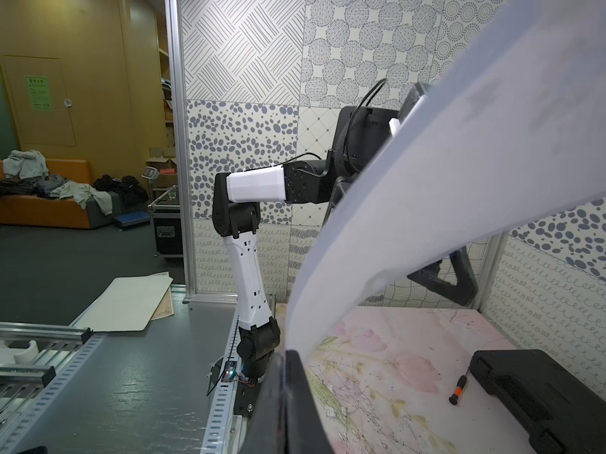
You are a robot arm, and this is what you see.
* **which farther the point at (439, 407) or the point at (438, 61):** point at (438, 61)
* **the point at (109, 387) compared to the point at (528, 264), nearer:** point at (109, 387)
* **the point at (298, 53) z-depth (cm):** 66.8
